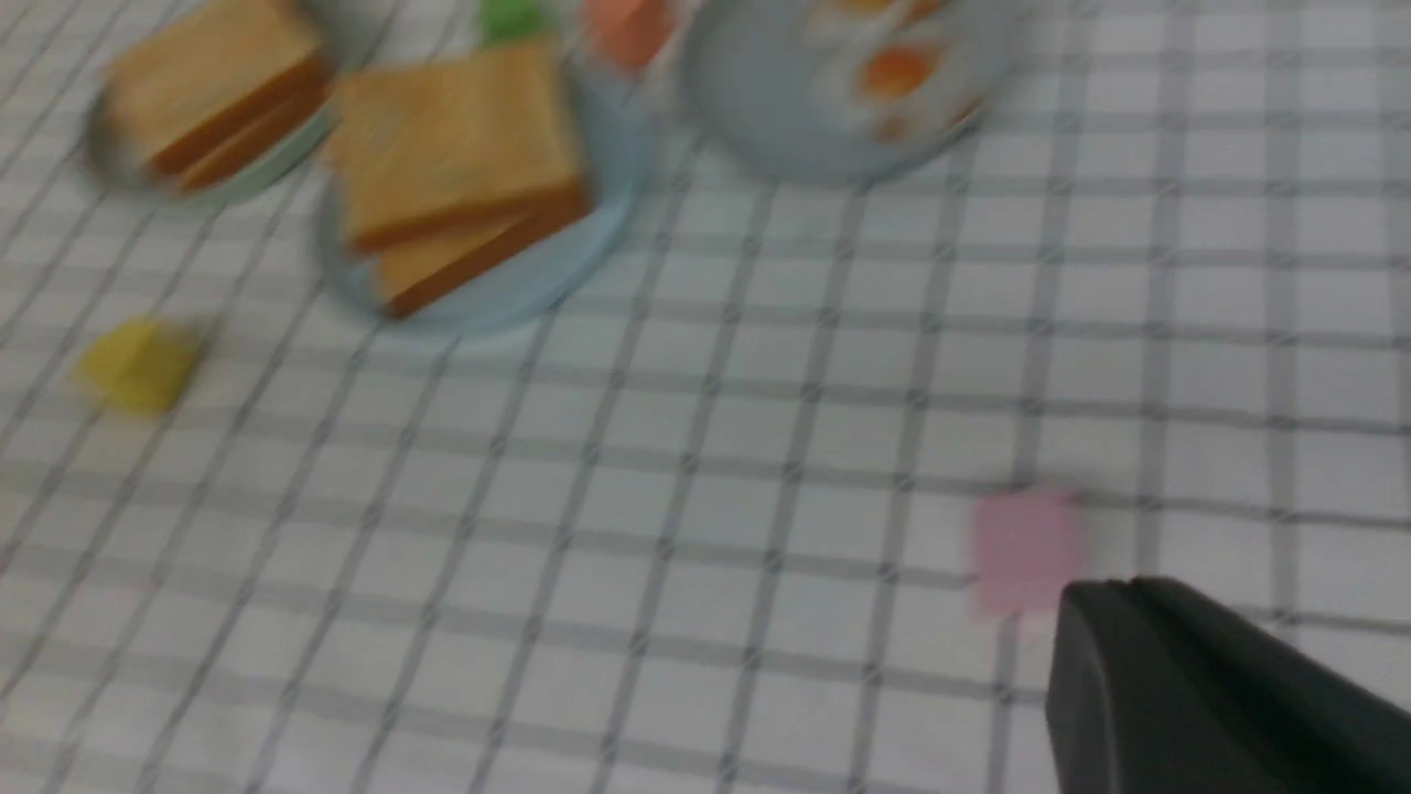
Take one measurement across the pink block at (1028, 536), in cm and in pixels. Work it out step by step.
True size ~ 4.9 cm
Opposite edges: (1024, 489), (1035, 614)
Apparent size = sqrt((1035 - 1024)**2 + (614 - 489)**2) = 125 px
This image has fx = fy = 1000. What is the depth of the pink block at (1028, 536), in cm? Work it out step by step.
Depth = focal length * true size / apparent size = 1000 * 4.9 / 125 = 39.2 cm
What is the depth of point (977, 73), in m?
0.522
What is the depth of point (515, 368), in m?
0.496
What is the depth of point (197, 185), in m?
0.595
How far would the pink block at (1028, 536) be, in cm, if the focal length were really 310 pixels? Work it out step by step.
Depth = focal length * true size / apparent size = 310 * 4.9 / 125 = 12.2 cm
